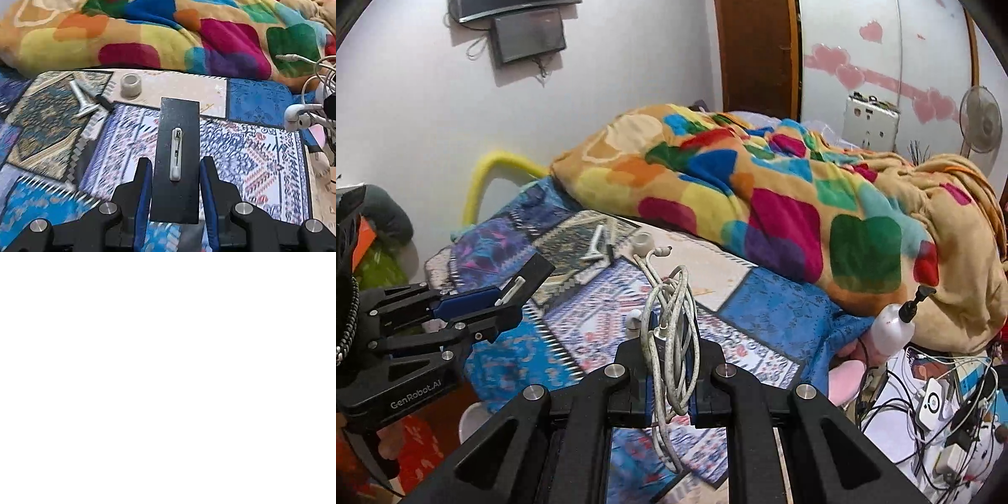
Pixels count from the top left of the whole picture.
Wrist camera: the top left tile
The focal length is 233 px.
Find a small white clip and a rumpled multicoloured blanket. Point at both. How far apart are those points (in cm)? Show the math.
Small white clip: pixel (176, 153), depth ≈ 12.2 cm
Rumpled multicoloured blanket: pixel (176, 29), depth ≈ 50.9 cm
Gap in the image plane ≈ 20.1 cm
Depth gap = 50.9 − 12.2 = 38.7 cm
Straight-line distance = √(gap in the image plane² + depth gap²) = √(20.1² + 38.7²) = 43.6 cm
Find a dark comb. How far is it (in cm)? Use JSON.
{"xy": [105, 103], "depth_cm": 37.9}
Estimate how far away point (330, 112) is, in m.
0.14
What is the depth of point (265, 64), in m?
0.47
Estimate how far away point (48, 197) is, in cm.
26.6
